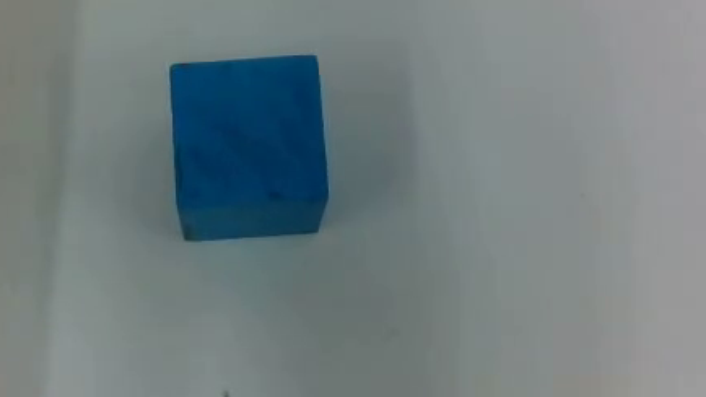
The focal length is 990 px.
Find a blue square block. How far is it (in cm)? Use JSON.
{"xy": [244, 114], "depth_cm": 32.2}
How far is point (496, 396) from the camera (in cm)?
35.1
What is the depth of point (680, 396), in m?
0.349
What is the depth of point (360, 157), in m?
0.372
